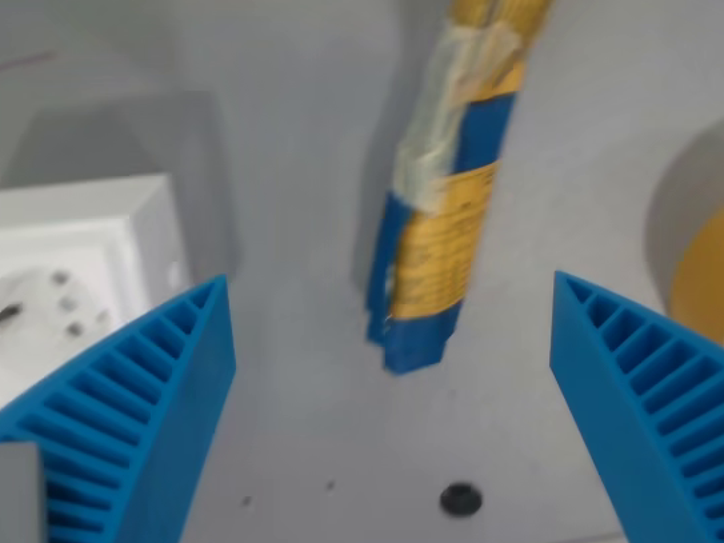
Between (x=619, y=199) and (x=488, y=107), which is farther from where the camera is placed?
(x=619, y=199)

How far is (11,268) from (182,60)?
87 mm

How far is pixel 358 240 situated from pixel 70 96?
10.8 cm

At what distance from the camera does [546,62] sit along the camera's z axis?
27.0cm

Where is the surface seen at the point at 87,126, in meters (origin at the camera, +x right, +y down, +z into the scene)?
(-0.093, -0.049, 0.283)

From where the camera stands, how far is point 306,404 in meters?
0.32

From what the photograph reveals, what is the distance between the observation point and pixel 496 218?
11.41 inches

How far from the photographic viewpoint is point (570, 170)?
0.28 meters

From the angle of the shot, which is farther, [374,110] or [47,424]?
[374,110]

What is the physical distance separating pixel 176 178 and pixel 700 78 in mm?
181

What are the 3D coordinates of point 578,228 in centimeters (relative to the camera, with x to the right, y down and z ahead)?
(7.8, -1.5, 29.0)

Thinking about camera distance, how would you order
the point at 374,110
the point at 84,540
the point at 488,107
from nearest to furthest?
the point at 84,540
the point at 488,107
the point at 374,110

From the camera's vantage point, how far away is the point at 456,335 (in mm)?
308

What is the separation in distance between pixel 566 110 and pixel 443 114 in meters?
0.06

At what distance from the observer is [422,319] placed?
0.884ft

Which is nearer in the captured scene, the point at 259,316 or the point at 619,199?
the point at 619,199

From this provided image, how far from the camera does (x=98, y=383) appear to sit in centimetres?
11.2

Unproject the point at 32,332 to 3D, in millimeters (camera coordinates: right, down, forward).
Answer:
(-108, 20, 270)

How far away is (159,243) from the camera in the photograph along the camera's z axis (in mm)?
273

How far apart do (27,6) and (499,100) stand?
0.15m

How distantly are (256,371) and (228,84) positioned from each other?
0.11 m

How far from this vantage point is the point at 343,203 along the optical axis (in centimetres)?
29.0

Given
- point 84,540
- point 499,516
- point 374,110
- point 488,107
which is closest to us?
point 84,540
